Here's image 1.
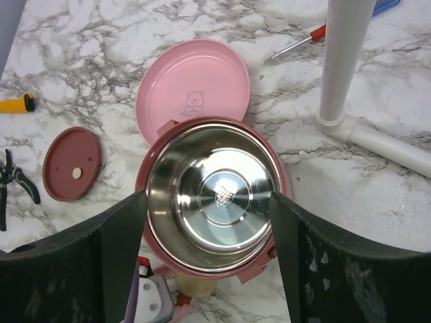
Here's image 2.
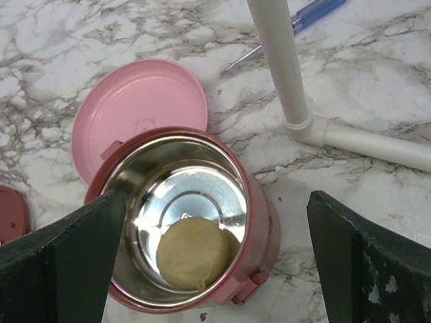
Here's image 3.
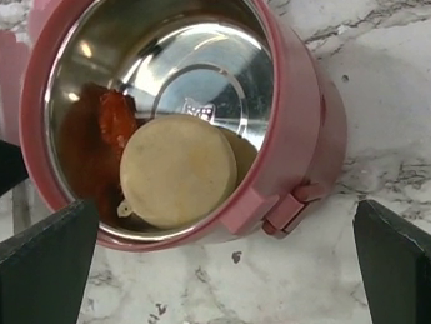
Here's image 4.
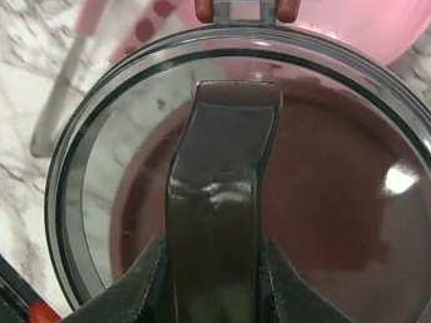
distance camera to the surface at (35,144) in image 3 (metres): 0.258
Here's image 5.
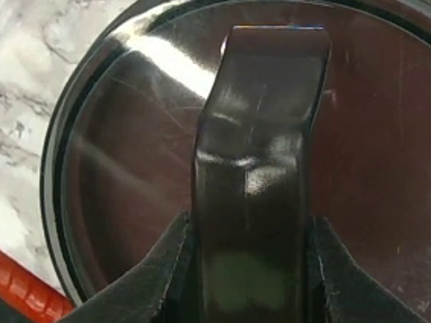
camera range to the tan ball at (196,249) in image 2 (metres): 0.297
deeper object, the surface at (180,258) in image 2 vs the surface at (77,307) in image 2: surface at (180,258) in image 2
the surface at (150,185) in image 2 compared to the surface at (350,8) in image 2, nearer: surface at (150,185) in image 2
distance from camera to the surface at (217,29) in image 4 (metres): 0.143
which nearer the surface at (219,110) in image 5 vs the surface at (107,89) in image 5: surface at (219,110) in image 5
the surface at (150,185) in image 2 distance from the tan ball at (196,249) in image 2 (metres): 0.086
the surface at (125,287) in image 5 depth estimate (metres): 0.098
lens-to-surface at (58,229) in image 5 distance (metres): 0.180
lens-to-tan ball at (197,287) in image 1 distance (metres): 0.338
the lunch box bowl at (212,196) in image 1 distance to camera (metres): 0.291
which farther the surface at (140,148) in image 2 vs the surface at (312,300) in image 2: surface at (312,300) in image 2
